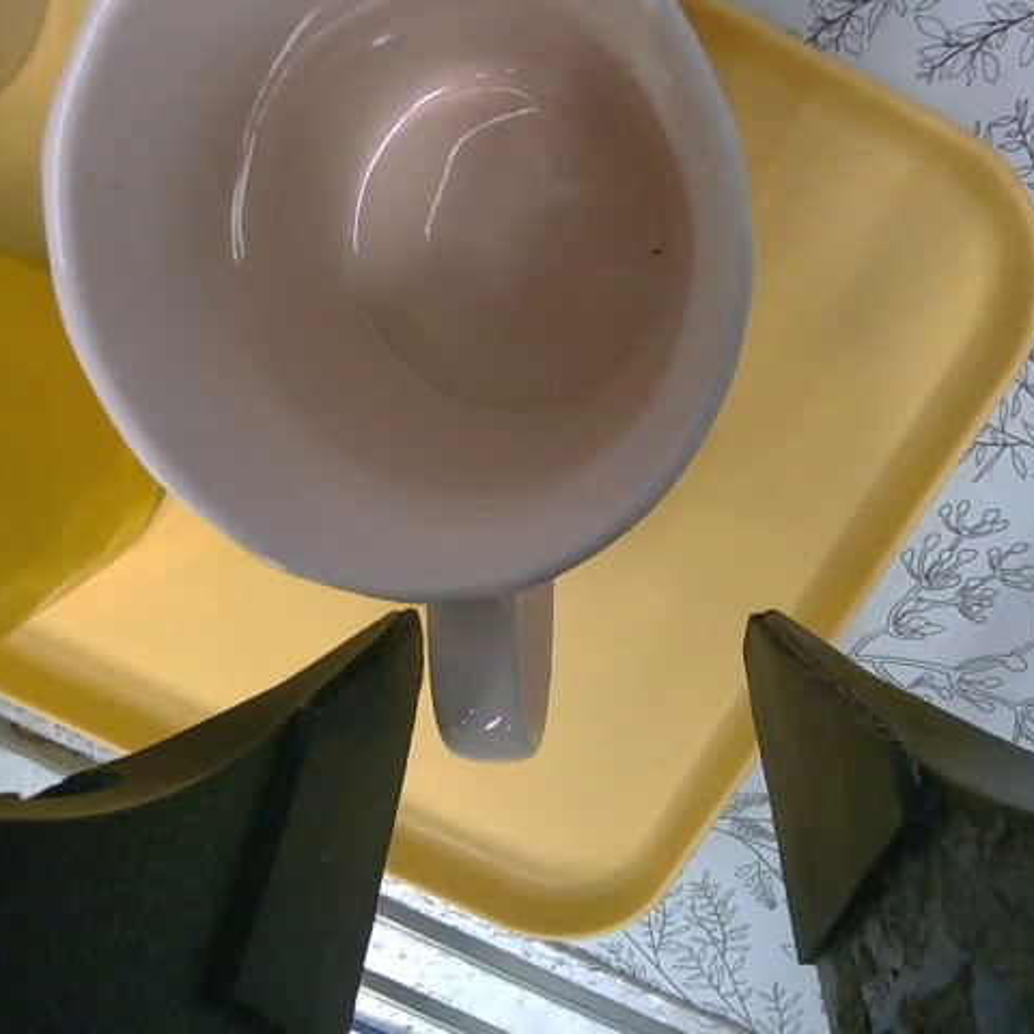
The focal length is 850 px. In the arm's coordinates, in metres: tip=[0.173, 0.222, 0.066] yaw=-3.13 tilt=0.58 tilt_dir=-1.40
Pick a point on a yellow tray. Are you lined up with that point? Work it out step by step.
Yellow tray: at (897, 235)
Where the gripper would land: (611, 533)
Error right in the image ~ 0.061 m
Error up in the image ~ 0.067 m
Image right, in the arm's axes = (cos(yaw), sin(yaw)) = (cos(-3.13), sin(-3.13)) = (-1.000, -0.012)
Image up, in the arm's axes = (-sin(yaw), cos(yaw)) = (0.012, -1.000)
Move = error right * image right + error up * image up = 0.061 * (-1.000, -0.012) + 0.067 * (0.012, -1.000) = (-0.060, -0.068) m
New position = tip + move = (0.173, 0.222) + (-0.060, -0.068) = (0.113, 0.154) m
Distance to move = sqrt((-0.060)**2 + (-0.068)**2) = 0.091 m
Lined up (within 0.02 m)? 0.091 >= 0.02, so no
